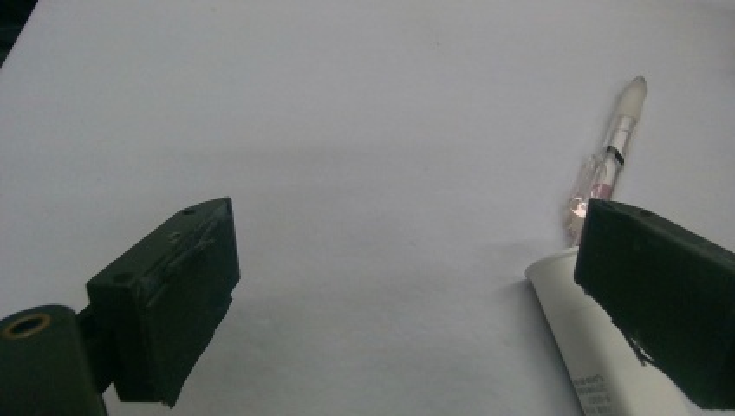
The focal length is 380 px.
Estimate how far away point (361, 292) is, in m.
0.127
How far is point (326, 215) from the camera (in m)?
0.141
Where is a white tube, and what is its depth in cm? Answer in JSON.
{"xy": [623, 389], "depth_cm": 10.2}
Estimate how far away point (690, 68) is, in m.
0.253
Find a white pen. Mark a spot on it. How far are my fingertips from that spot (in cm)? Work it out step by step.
Where the fingertips would meet: pixel (401, 214), depth ~ 11.2 cm
White pen: pixel (604, 167), depth ~ 16.9 cm
Forward = object depth - fingertip depth = 16.9 - 11.2 = 5.7 cm
Right of the fingertips ~ 9.7 cm
Down from the fingertips ~ -2.0 cm
Total distance = sqrt(forward**2 + right**2 + down**2) = sqrt(5.7**2 + 9.7**2 + (-2.0)**2) = 11.4 cm
